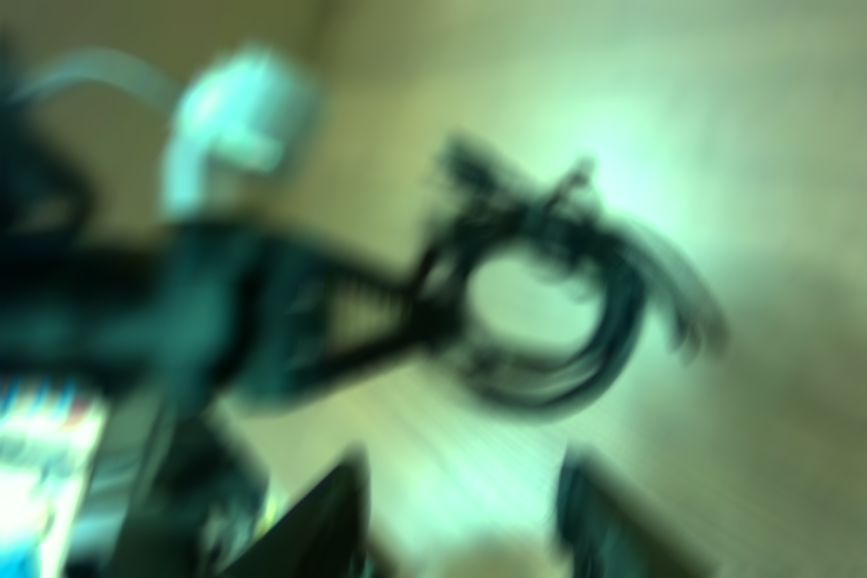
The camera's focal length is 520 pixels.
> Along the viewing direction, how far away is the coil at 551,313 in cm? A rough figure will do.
about 40 centimeters
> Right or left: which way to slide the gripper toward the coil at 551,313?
right
